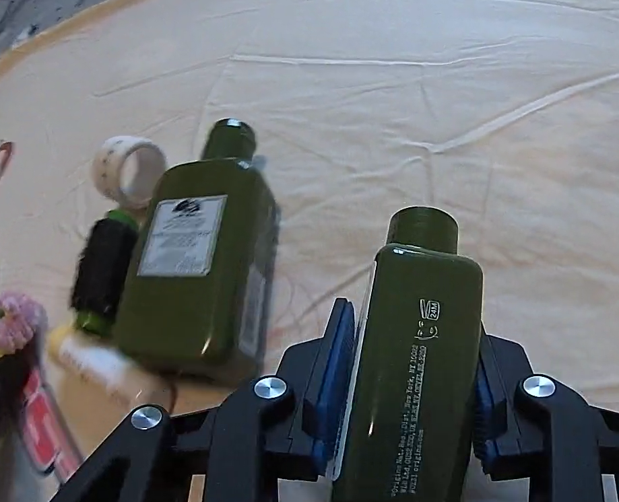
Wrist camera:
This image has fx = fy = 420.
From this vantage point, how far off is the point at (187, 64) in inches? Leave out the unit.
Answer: 10.4
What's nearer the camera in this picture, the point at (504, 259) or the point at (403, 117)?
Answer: point at (504, 259)
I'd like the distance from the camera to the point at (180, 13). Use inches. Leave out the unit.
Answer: 12.7
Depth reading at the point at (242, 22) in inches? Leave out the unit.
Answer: 10.9
